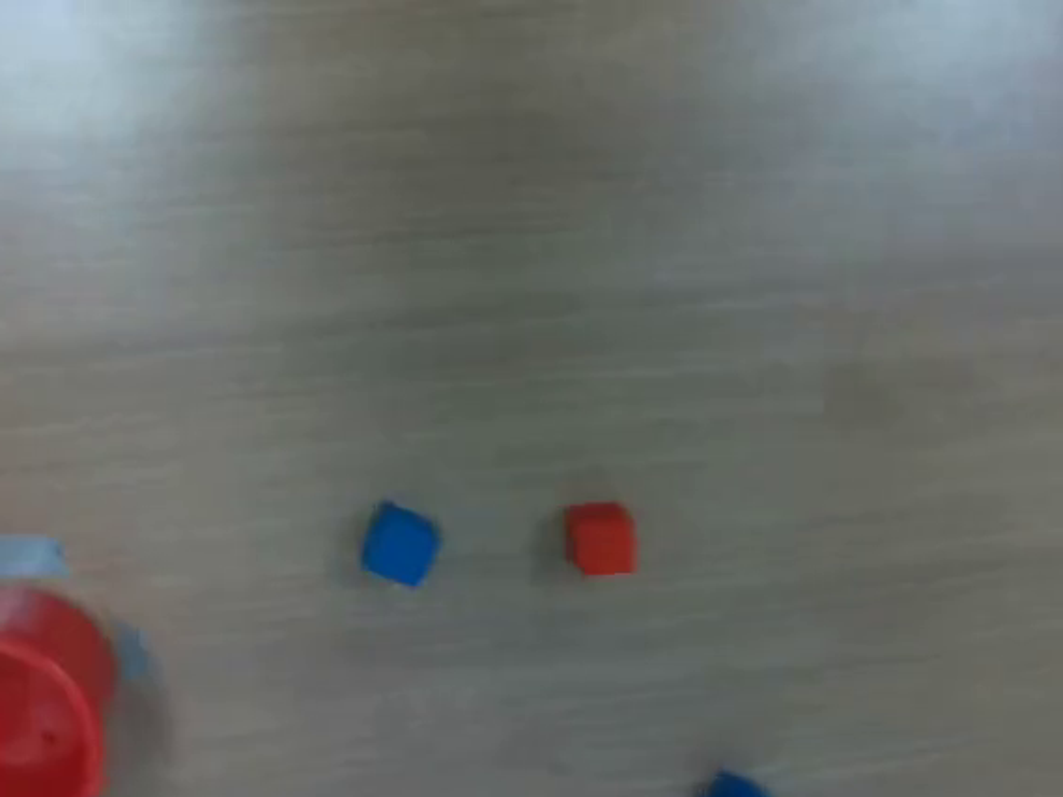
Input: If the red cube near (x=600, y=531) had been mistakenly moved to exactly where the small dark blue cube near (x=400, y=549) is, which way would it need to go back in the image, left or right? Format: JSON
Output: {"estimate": "right"}
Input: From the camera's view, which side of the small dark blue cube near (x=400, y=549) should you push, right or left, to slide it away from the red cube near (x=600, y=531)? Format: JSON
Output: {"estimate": "right"}
